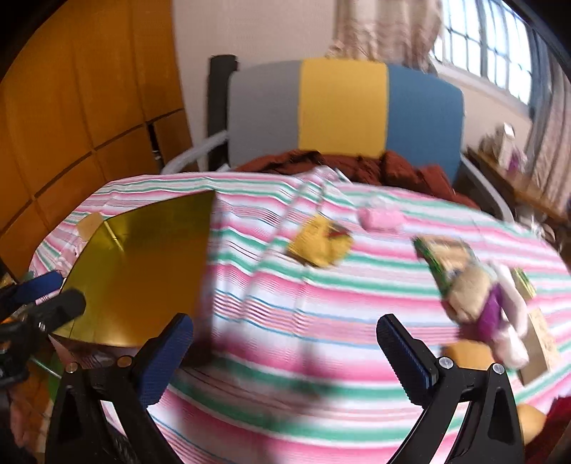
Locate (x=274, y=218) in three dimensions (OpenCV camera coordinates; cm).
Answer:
(-1.8, -5.3, 37.4)

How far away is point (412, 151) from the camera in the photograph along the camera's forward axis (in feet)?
2.449

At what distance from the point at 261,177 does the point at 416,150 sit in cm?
70.7

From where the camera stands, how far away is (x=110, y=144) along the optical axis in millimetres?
743

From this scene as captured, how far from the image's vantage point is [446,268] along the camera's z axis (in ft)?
0.826

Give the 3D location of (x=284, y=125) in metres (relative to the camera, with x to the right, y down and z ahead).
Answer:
(0.000, -0.558, 0.872)

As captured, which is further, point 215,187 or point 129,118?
point 129,118

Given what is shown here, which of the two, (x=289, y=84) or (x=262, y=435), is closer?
(x=262, y=435)

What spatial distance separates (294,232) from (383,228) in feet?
0.479

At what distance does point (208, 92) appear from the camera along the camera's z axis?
0.956 m

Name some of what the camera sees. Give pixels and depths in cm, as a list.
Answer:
- tray (143, 271): 29.7 cm
- table (321, 321): 22.8 cm
- yellow toy (319, 245): 26.1 cm

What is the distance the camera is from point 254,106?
0.868 m

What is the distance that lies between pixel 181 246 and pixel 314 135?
2.547 ft

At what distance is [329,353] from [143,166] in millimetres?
1314

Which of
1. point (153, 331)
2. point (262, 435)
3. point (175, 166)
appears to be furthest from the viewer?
point (175, 166)

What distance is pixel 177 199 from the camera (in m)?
0.356

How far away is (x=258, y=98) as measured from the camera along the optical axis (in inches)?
33.19

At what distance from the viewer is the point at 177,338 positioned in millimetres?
87
